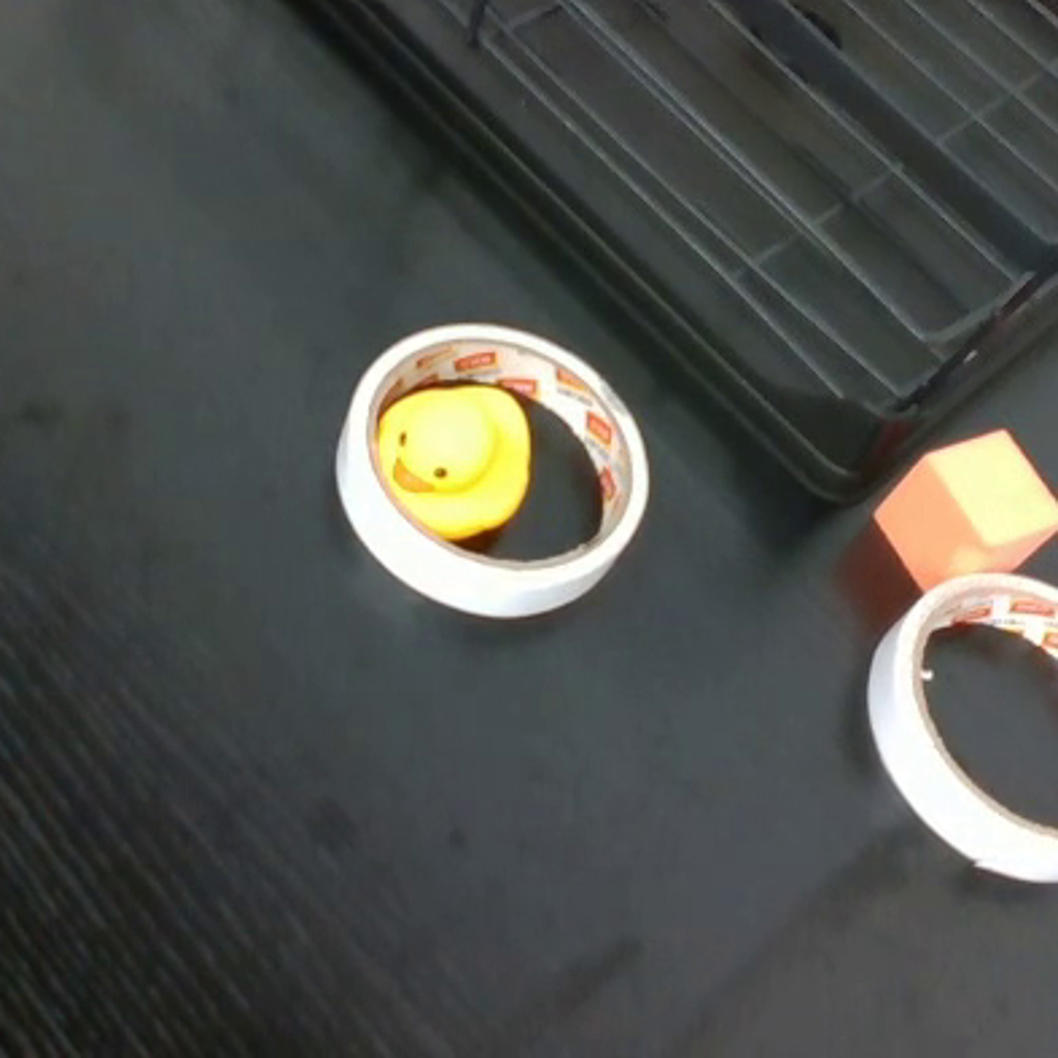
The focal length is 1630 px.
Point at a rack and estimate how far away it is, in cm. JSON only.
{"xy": [846, 154], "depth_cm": 61.4}
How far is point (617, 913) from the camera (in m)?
0.43
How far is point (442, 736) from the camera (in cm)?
44.7
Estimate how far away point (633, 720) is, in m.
0.47
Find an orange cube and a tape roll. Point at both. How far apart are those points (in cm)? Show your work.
Orange cube: at (973, 507), depth ≈ 51.1 cm
Tape roll: at (537, 370), depth ≈ 51.1 cm
Offset across the image ≈ 14.3 cm
Depth offset = 51.1 − 51.1 = 0.0 cm
Total distance = √(offset across the image² + depth offset²) = √(14.3² + 0.0²) = 14.3 cm
